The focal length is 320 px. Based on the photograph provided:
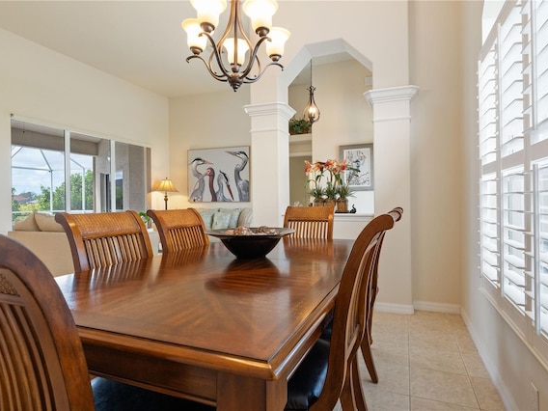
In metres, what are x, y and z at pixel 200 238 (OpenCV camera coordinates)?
(-0.48, 0.22, 2.09)

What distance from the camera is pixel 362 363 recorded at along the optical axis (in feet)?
6.72

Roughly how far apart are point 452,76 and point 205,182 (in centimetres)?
491

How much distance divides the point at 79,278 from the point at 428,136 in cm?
281

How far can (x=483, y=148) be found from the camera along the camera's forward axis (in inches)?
77.2

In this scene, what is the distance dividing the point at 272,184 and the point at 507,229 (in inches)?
86.0

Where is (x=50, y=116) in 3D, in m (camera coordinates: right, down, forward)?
(-3.23, -1.29, 4.76)

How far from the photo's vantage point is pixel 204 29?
197cm

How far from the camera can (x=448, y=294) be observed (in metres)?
2.78

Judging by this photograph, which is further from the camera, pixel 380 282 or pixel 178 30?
pixel 178 30

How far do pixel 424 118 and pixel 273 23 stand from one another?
1.82m

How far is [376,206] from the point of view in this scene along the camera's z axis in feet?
9.61

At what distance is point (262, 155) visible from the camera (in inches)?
130

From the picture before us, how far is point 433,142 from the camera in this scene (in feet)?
9.19

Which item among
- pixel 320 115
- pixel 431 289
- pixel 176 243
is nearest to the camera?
pixel 176 243

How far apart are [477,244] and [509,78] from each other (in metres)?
1.16

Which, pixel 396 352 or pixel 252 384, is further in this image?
pixel 396 352

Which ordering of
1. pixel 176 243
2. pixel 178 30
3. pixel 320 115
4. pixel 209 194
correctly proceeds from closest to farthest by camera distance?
1. pixel 176 243
2. pixel 178 30
3. pixel 320 115
4. pixel 209 194

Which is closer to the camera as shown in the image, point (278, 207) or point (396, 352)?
point (396, 352)

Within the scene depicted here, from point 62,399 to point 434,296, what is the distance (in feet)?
9.68

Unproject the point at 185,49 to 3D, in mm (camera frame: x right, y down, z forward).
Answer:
(-1307, -2318, 4792)

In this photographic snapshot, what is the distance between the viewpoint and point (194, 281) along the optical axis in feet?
3.53

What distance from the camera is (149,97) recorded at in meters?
6.47
